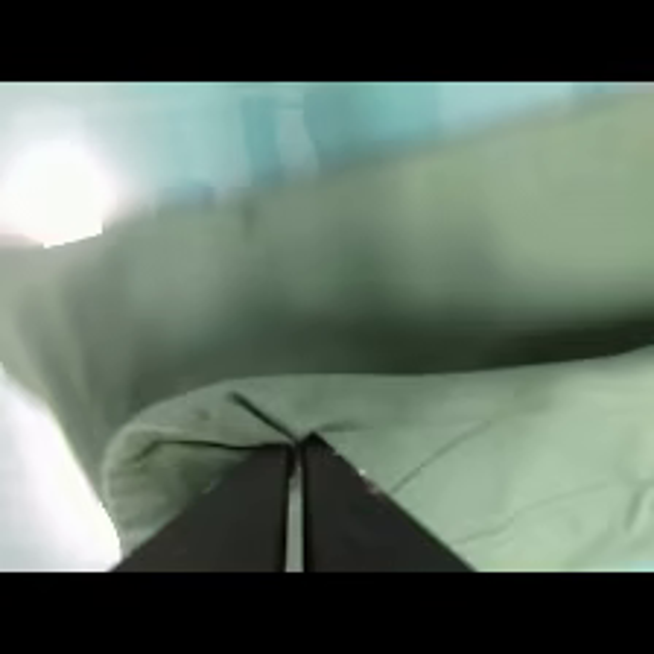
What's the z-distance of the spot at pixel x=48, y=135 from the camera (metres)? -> 0.223
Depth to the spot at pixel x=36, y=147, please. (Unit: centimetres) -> 22.3
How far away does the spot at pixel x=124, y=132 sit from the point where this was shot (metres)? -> 0.226
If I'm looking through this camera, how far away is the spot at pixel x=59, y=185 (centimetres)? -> 22.5
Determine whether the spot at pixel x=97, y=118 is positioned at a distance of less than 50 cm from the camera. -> Yes.
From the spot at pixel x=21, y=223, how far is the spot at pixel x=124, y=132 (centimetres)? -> 4.4
